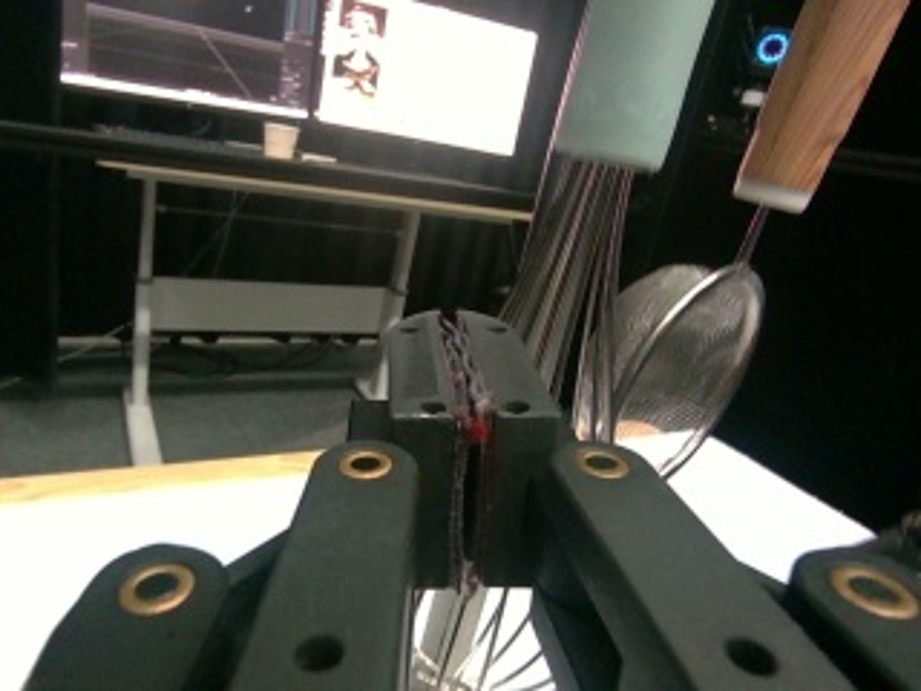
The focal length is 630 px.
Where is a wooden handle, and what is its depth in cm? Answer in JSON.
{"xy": [844, 33], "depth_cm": 12.9}
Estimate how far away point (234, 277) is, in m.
1.945
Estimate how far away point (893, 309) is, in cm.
111.9
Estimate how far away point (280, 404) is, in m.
1.958
